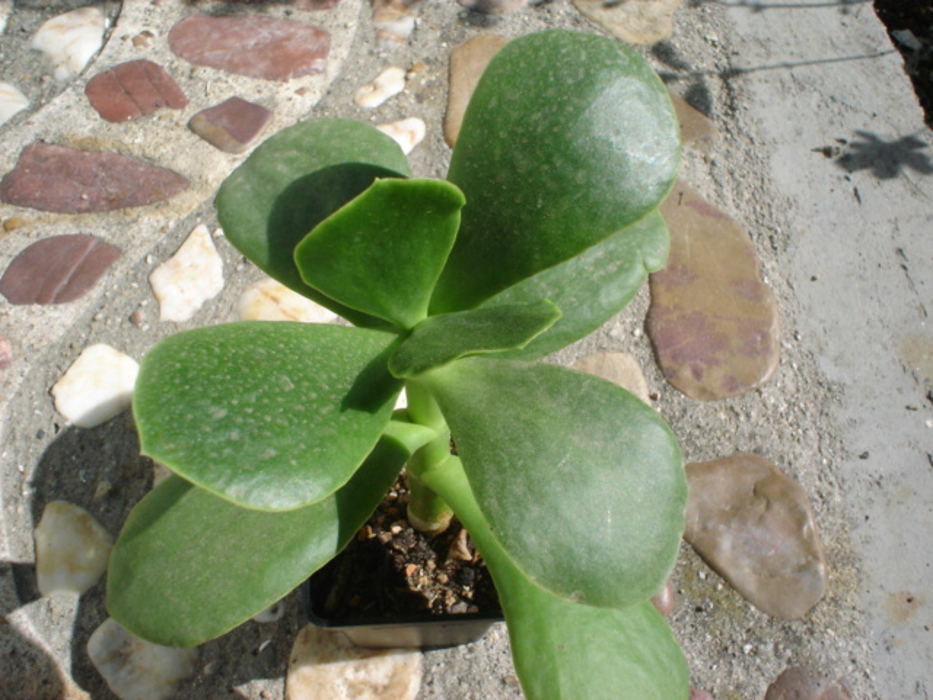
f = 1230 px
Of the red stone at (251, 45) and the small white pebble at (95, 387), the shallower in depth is the small white pebble.
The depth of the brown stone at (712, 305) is 51 cm.
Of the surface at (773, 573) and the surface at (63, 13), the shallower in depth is the surface at (773, 573).
